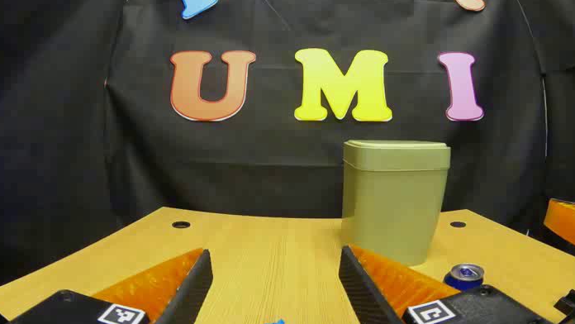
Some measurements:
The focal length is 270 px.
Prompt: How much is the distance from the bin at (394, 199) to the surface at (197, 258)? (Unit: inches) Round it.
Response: 16

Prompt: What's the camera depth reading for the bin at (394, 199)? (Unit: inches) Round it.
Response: 18

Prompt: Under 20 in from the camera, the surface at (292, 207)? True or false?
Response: False.

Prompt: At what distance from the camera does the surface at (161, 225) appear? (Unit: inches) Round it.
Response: 26

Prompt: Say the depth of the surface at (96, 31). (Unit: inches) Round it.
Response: 27

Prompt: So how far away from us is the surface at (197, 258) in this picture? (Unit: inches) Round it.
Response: 5

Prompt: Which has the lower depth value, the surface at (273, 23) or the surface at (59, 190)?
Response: surface at (59, 190)

